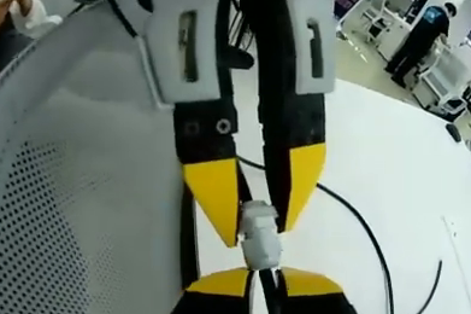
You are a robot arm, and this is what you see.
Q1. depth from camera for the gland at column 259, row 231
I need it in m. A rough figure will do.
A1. 0.11

